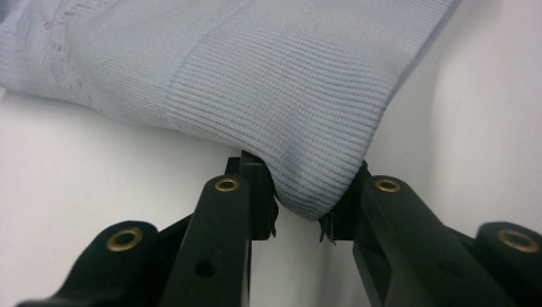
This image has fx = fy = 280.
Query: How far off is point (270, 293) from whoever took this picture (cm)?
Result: 10.1 cm from the camera.
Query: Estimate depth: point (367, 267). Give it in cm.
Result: About 7.4 cm from the camera.
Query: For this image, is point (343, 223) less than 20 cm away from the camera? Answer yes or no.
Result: Yes
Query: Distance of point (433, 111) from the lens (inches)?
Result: Its depth is about 4.4 in.
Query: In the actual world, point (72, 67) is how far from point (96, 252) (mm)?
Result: Roughly 139 mm.
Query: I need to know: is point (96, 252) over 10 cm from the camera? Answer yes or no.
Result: No
